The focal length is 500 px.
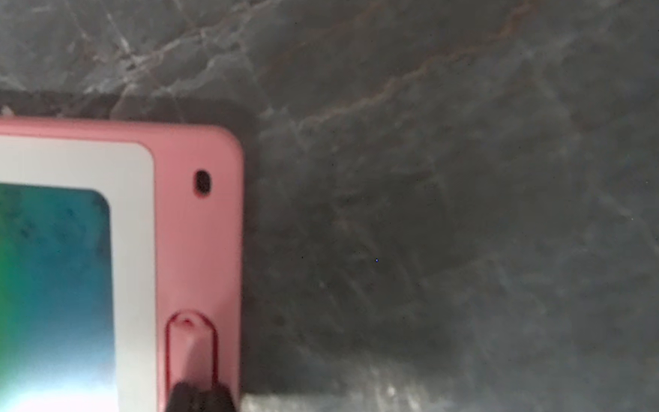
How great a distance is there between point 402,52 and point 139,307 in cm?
6.5

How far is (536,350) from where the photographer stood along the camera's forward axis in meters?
0.104

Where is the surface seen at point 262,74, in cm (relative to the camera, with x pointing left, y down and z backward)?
(1.2, -2.1, -8.6)

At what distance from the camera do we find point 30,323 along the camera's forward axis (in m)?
0.096

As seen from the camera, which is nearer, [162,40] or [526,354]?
[162,40]

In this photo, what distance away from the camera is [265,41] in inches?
3.30

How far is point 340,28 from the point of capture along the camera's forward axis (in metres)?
0.084

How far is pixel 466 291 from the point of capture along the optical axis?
10.0cm

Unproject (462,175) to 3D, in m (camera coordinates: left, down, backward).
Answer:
(-0.021, -0.006, -0.093)

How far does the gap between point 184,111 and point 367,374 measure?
0.188 ft

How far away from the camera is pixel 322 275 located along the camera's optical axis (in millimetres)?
98

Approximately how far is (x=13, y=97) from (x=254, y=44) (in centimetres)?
4.8

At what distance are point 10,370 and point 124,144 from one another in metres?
0.053

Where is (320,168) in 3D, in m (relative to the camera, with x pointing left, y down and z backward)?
(0.002, -0.006, -0.092)

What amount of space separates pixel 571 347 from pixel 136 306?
7.8 cm

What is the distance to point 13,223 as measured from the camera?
89 millimetres

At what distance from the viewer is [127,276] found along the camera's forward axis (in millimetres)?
94

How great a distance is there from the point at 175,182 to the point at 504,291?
0.060 m

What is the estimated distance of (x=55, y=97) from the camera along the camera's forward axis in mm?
85
